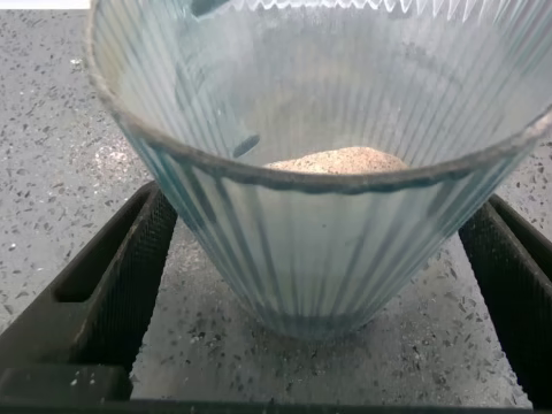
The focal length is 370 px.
> Now determine: point (487, 251) or the cup at (319, 201), which is farther from the camera?
Point (487, 251)
> What distance separates point (336, 64) from the camera?
Approximately 0.124 metres
> Looking at this photo, what's the depth of point (68, 140)?
Approximately 0.200 metres
> Quick one: point (421, 290) or point (219, 97), which is farther out from the camera?
Point (421, 290)
